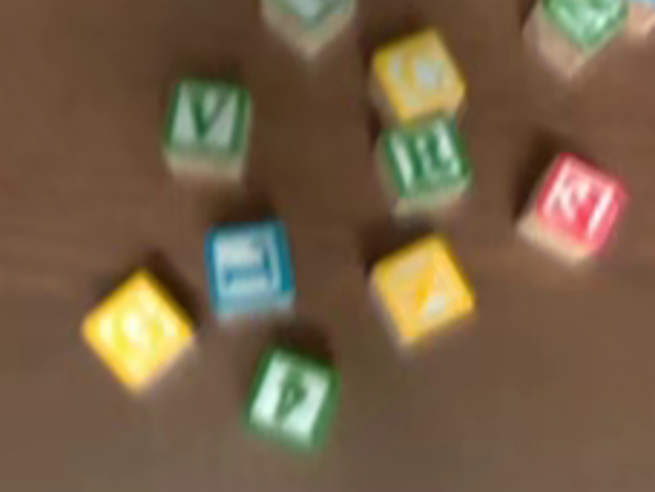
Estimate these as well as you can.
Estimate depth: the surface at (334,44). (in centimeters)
about 40.6 cm

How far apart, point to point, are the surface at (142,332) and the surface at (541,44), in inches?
about 8.1 in

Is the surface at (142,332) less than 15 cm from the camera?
nope

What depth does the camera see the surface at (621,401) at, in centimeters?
about 38.4 cm

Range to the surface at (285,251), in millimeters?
about 360 mm

